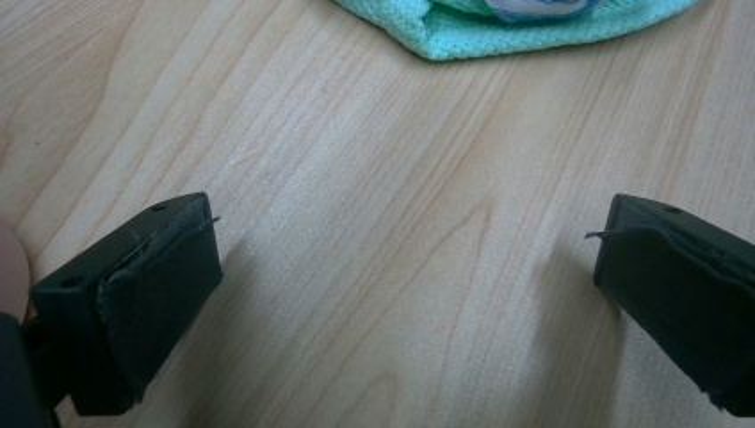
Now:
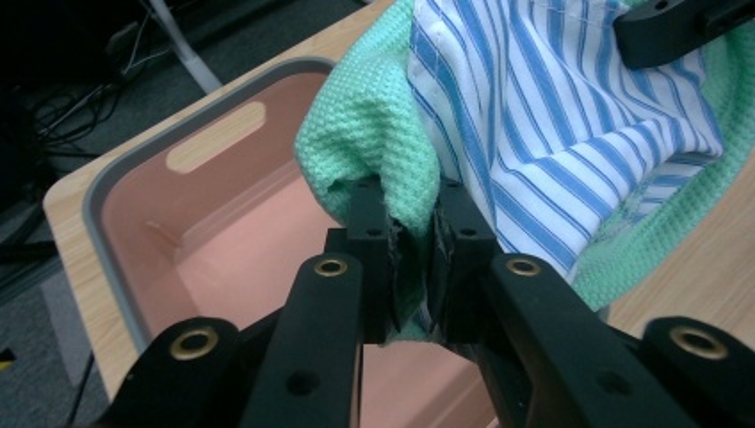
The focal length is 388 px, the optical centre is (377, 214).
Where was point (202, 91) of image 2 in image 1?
out of view
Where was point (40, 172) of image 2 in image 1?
out of view
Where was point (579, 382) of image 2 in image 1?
on the gripper
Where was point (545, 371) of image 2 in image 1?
on the gripper
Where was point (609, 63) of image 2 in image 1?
out of view
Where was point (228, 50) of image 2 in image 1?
out of view
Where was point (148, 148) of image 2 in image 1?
out of view
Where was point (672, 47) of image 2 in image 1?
moved
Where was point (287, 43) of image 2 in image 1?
out of view
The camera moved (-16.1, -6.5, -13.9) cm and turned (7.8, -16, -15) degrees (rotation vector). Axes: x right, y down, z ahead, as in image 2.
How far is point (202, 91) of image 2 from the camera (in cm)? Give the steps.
In image 1: out of view, so can't triangulate
Estimated depth ≈ 154.4 cm
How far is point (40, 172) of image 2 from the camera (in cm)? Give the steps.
In image 1: out of view, so can't triangulate
Estimated depth ≈ 128.5 cm
